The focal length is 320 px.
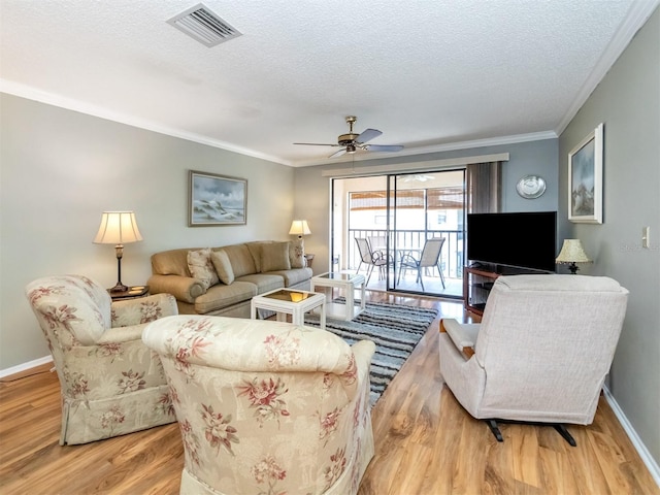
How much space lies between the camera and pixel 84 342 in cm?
169

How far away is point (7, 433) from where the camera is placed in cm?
188

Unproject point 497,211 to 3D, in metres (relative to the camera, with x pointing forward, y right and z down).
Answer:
(4.38, 2.26, -0.48)

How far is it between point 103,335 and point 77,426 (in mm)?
526

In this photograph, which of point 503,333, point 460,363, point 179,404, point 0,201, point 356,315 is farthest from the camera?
point 356,315

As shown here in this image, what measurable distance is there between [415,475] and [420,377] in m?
1.01

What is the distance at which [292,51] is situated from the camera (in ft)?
7.08

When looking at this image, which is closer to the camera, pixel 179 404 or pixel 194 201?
pixel 179 404

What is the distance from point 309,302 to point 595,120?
2.83m

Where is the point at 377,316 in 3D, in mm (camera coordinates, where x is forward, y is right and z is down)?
(4027, 595, 851)

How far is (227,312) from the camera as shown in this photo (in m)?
3.51

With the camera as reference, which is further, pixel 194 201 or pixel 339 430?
pixel 194 201

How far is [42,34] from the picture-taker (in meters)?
1.96

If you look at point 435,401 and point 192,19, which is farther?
point 435,401

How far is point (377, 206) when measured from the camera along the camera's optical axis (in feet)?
23.5

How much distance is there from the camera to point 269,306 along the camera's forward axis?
3.02 meters

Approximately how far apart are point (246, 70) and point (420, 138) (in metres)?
2.67

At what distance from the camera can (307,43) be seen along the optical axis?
2072 mm

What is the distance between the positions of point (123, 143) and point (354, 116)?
2.44 m

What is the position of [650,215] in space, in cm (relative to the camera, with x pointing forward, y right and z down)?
(168, 166, -17)

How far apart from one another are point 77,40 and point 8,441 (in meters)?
2.39

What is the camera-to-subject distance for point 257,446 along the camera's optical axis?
1.11 metres

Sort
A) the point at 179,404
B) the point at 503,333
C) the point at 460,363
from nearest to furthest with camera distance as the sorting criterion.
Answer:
1. the point at 179,404
2. the point at 503,333
3. the point at 460,363
